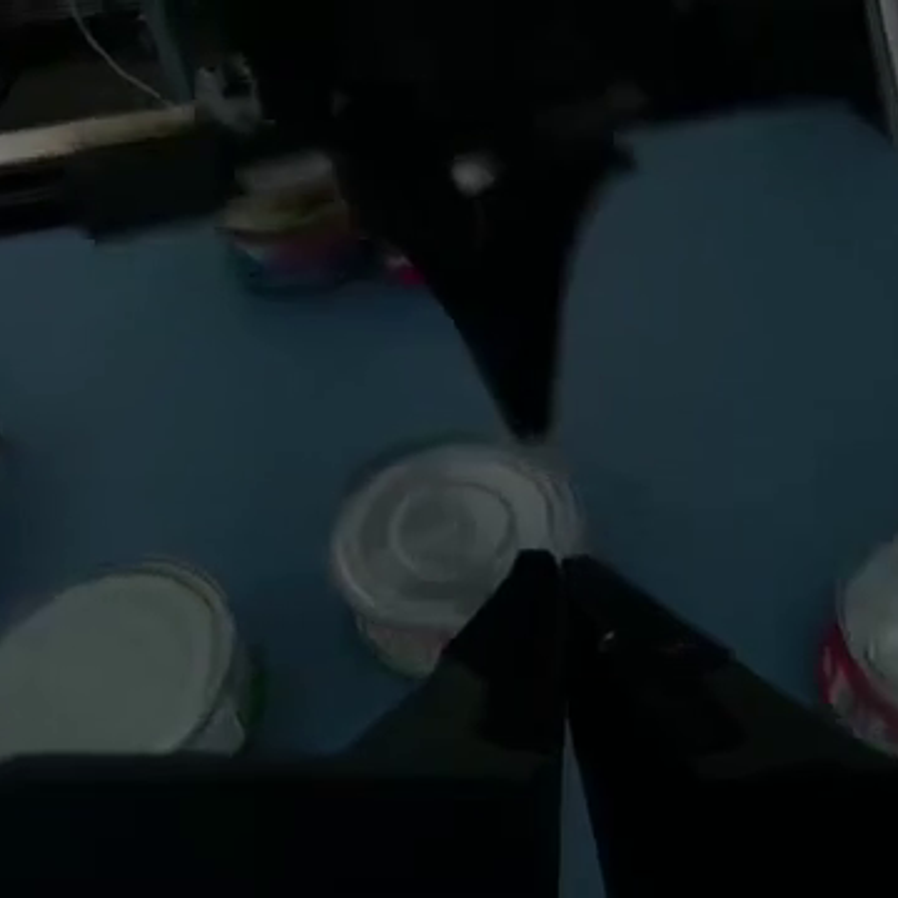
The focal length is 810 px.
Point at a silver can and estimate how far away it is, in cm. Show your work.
Pixel: (440, 530)
Endpoints: (354, 612), (540, 461)
Apparent span = √((540 − 354)² + (612 − 461)²) = 240 px
Actual span ≈ 7.8 cm
Distance = focal length × actual span ÷ apparent span = 810 × 7.8 ÷ 240 = 26.3 cm
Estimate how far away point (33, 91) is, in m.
3.046
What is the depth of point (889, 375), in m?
0.347
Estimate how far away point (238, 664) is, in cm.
24.2
